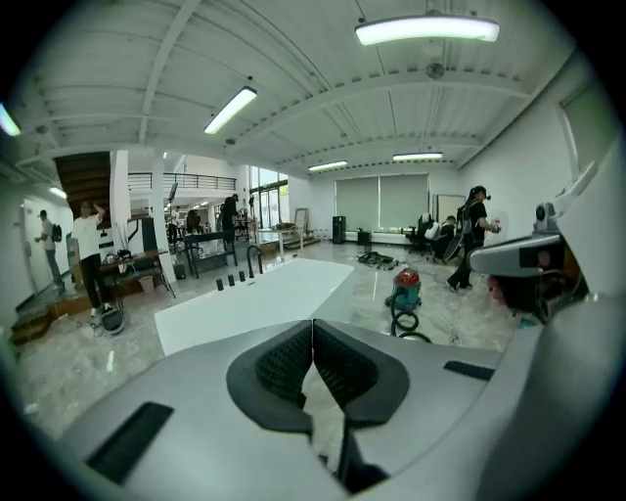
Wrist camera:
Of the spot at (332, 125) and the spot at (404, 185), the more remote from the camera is the spot at (404, 185).
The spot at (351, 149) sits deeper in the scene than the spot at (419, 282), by 1.92m.
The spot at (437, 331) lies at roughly 1.09m from the camera.
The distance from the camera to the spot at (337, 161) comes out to 3.79m.
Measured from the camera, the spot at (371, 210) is 5.05m away.
